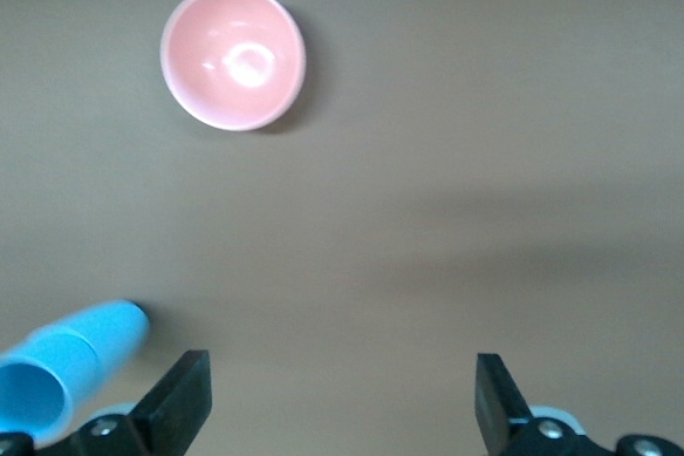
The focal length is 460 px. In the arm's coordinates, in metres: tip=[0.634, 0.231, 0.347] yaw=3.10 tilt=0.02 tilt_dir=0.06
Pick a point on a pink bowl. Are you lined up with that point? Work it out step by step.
Pink bowl: at (232, 45)
Going straight down, the gripper lands at: (371, 216)
Error right in the picture ≈ -0.141 m
Error up in the picture ≈ 0.183 m
Picture right, in the arm's axes = (cos(yaw), sin(yaw)) = (cos(3.10), sin(3.10)) = (-0.999, 0.042)
Picture up, in the arm's axes = (-sin(yaw), cos(yaw)) = (-0.042, -0.999)
Move = error right * picture right + error up * picture up = -0.141 * (-0.999, 0.042) + 0.183 * (-0.042, -0.999) = (0.133, -0.189) m
Target = tip + move = (0.634, 0.231) + (0.133, -0.189) = (0.767, 0.042) m
Length of the move = sqrt(0.133^2 + (-0.189)^2) = 0.231 m
Lined up (within 0.02 m)? 0.231 >= 0.02, so no
